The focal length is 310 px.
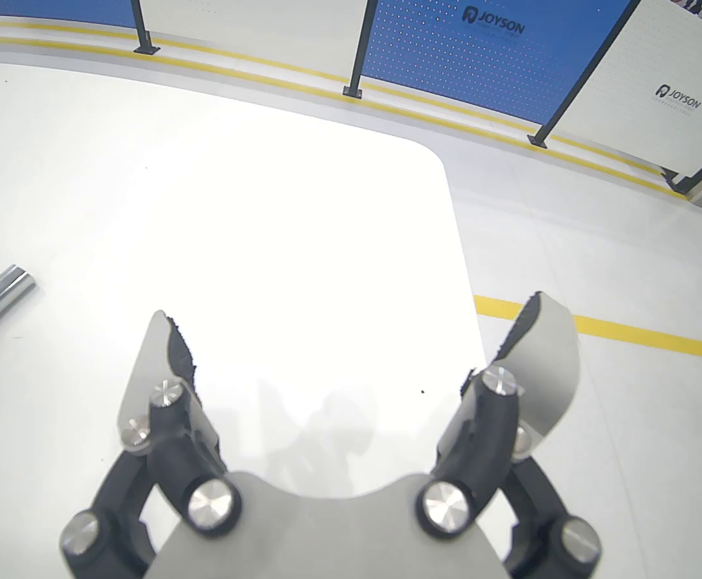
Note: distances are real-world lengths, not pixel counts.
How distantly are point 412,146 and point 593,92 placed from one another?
2457 mm

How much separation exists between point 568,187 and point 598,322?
1.071 metres

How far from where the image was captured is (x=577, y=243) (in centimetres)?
171.5

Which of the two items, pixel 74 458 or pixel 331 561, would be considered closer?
pixel 331 561

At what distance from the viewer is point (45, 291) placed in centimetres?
20.4

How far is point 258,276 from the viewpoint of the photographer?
25.5cm

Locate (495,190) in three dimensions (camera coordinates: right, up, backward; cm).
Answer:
(84.4, 57.2, -184.6)

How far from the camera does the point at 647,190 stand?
2295 mm

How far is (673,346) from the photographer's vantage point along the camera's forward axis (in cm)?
143.2

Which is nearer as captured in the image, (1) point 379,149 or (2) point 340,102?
(1) point 379,149

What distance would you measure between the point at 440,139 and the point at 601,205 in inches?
43.69

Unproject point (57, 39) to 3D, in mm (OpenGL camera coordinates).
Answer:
(-2010, 1737, -1858)

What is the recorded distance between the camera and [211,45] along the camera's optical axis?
81.77 inches

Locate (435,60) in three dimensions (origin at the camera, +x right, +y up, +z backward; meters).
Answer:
(0.561, 1.509, -2.057)

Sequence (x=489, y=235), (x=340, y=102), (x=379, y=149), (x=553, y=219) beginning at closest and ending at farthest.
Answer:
(x=379, y=149) < (x=489, y=235) < (x=553, y=219) < (x=340, y=102)

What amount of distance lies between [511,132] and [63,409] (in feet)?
9.305

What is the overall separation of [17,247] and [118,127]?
18.1cm

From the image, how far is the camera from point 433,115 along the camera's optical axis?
221.2 centimetres

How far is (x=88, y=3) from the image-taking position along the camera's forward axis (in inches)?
69.07

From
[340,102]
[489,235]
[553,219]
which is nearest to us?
[489,235]

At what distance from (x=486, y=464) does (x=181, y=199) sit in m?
0.312

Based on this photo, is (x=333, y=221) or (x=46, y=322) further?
(x=333, y=221)

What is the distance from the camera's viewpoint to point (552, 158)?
7.362 ft
